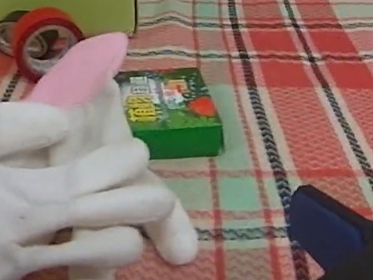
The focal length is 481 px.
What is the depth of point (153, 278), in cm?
17.6
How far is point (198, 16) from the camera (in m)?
0.394
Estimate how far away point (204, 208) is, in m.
0.210
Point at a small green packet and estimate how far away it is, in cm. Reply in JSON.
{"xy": [176, 110], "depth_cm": 24.8}
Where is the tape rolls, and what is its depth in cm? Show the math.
Position in the image: (41, 39)
Opposite edges: (12, 57), (64, 12)
Size in pixels = √((64 - 12)² + (57 - 12)²) = 69 px
Real size ≈ 4.3 cm
Depth = focal length × real size / size in pixels = 481 × 4.3 / 69 = 30.0 cm
